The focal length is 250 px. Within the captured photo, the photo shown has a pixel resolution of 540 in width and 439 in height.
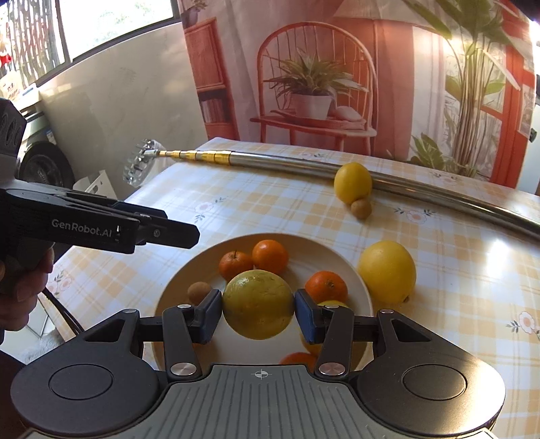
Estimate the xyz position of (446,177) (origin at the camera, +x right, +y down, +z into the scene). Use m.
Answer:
(0.363, -0.112, 0.378)

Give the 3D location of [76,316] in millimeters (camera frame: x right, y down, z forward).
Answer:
(-241, 106, 257)

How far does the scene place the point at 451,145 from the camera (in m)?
0.54

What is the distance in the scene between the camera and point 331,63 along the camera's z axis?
23.65 inches

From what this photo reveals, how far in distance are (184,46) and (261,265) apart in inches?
48.48

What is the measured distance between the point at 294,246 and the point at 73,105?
1.49 m

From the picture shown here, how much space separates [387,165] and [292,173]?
19.1cm

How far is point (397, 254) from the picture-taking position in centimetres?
20.1

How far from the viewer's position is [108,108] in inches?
41.92

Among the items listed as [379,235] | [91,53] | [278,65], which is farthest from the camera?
[91,53]

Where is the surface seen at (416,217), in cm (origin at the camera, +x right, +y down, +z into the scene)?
(22.3, -2.6, 30.4)

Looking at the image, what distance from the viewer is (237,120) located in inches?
36.57

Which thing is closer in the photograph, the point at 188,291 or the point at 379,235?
the point at 188,291

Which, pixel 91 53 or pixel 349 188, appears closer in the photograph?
pixel 349 188

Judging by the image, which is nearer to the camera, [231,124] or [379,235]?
[379,235]

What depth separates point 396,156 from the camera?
684mm

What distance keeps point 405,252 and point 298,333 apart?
0.398ft

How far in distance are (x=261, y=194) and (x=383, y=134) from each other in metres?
0.53

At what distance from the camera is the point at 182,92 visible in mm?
1091

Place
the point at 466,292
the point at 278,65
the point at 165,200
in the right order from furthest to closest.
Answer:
1. the point at 278,65
2. the point at 165,200
3. the point at 466,292

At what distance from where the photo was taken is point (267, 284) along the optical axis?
132 mm

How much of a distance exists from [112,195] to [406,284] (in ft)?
4.47

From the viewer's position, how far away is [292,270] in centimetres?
26.4
